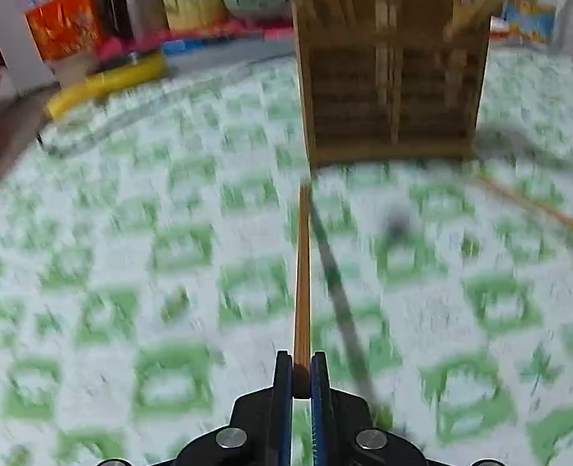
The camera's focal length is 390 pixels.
Query: Kindly provide the distance between the slatted wooden utensil holder seen at (x=389, y=92) and the point at (x=213, y=166). [inches]
Result: 6.3 inches.
Query: What's the distance to the point at (x=213, y=401) from the camera position (inches)?
Result: 6.6 inches.
Query: The point at (x=200, y=242) from the green-and-white tablecloth seen at (x=62, y=292), distance (inches)?
Result: 4.1 inches.
Query: Identify whichever of the slatted wooden utensil holder seen at (x=389, y=92) and the green-and-white tablecloth seen at (x=62, y=292) lies farther from the camera.
Result: The slatted wooden utensil holder.
Query: Range to the point at (x=569, y=465) (inches)?
Result: 4.6 inches.
Query: Please report the distance between the lens and the point at (x=88, y=233). [inches]
Result: 10.9 inches.
